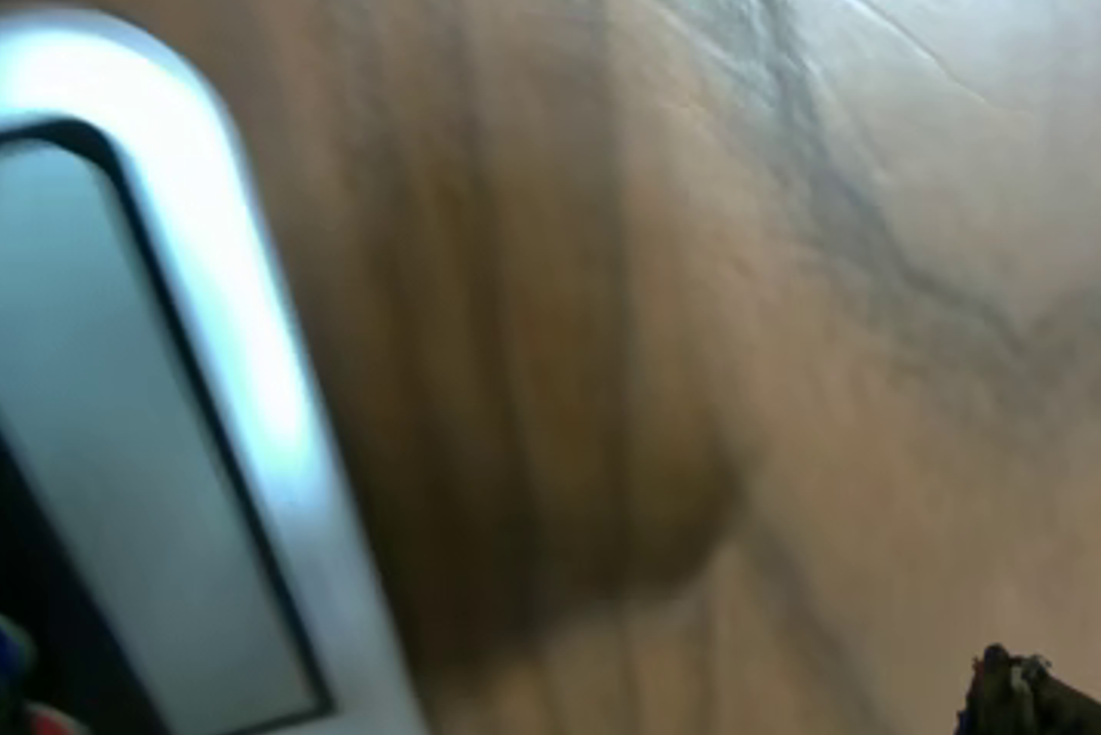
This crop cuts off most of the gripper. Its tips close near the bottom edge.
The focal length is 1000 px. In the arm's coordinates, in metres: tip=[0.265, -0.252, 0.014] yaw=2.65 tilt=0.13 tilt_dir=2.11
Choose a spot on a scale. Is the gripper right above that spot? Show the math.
Scale: at (173, 179)
Going straight down, the gripper lands at: (466, 541)
Offset right in the picture ≈ -0.024 m
Offset up in the picture ≈ 0.051 m
Picture right, in the arm's axes = (cos(yaw), sin(yaw)) = (cos(2.65), sin(2.65)) = (-0.882, 0.472)
Picture up, in the arm's axes = (-sin(yaw), cos(yaw)) = (-0.472, -0.882)
Move = offset right × picture right + offset up × picture up = -0.024 × (-0.882, 0.472) + 0.051 × (-0.472, -0.882) = (-0.003, -0.056) m
Target = tip + move = (0.265, -0.252) + (-0.003, -0.056) = (0.262, -0.308) m
Distance to move = √((-0.003)² + (-0.056)²) = 0.056 m
Lined up (within 0.02 m)? 0.056 ≥ 0.02, so no
